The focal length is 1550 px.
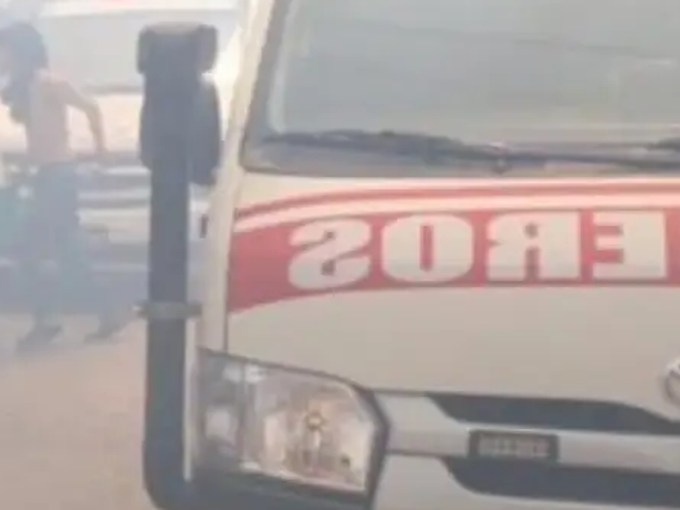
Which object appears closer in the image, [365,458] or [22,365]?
[365,458]

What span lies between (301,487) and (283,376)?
7.1 inches

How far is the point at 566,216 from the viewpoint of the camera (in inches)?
99.2

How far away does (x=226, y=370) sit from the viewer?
265cm

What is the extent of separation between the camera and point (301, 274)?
8.50 ft

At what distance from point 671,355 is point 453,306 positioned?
0.36m

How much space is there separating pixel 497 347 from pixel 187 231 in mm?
1021

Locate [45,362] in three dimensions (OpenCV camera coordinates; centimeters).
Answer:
(-146, 53, 807)

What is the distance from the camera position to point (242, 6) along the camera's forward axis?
1145 centimetres

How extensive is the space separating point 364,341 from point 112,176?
23.0 feet

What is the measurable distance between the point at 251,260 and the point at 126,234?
6746 millimetres

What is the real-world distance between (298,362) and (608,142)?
0.72m

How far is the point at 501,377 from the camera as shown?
2424 mm

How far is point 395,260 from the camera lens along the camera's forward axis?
255 centimetres

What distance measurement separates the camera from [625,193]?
2559 mm

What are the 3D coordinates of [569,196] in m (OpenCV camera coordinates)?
(0.38, -0.10, 2.57)

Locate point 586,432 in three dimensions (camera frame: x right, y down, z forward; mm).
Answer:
(379, 276, 2387)

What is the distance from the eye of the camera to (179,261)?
10.6ft

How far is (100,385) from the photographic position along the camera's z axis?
7.47 m
